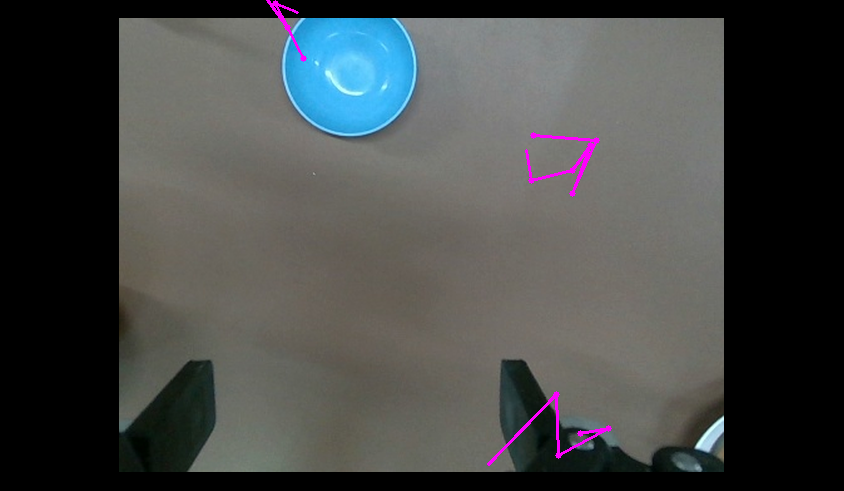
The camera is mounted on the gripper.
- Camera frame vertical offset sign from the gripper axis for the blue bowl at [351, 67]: up
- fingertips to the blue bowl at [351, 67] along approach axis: 37cm
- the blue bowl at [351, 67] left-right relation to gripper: left
